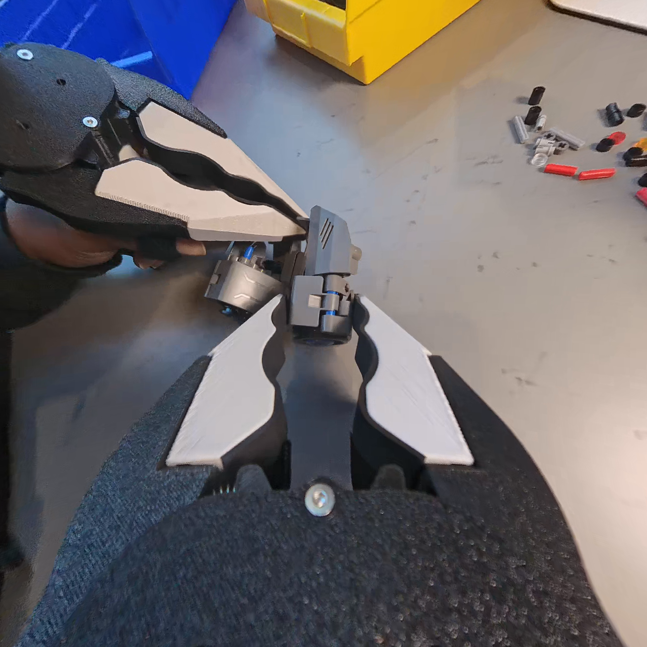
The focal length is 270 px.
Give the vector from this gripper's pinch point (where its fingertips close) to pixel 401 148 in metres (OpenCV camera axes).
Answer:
(0.062, -0.123, 0.061)

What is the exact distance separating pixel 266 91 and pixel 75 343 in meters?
0.31

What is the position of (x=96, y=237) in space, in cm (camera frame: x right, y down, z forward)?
(-13.5, -5.1, 16.1)

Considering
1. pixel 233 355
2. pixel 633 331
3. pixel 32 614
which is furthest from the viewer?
pixel 32 614

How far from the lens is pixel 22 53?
0.13 metres

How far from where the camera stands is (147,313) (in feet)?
0.73

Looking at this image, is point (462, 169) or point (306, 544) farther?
point (462, 169)

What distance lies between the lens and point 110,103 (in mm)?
133

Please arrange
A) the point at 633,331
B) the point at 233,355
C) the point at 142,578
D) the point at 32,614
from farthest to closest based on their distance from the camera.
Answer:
the point at 32,614 > the point at 633,331 > the point at 233,355 > the point at 142,578

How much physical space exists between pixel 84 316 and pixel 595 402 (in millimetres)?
359

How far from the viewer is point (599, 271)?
14.5cm

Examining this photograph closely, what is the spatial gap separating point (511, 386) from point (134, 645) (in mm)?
158

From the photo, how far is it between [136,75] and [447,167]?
196mm

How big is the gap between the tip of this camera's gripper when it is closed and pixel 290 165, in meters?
0.16

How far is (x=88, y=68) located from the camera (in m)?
0.13

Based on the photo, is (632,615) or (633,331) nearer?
(632,615)

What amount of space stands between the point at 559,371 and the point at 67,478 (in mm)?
309

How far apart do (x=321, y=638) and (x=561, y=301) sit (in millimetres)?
176

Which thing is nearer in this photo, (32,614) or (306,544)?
(306,544)

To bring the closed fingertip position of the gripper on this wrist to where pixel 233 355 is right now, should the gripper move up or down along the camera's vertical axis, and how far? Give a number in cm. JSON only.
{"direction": "down", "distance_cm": 2.5}

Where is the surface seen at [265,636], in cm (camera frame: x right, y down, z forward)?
(-0.8, 4.3, 3.7)

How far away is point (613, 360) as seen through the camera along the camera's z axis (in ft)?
0.43

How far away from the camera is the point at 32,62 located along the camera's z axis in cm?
12.6

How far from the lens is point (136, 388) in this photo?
199mm

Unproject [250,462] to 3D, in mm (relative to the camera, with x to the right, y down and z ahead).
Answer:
(-18, 34, 67)

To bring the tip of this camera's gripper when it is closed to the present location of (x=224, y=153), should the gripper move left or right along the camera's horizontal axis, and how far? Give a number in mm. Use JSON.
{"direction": "left", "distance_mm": 54}

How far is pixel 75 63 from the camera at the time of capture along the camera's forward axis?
132 mm
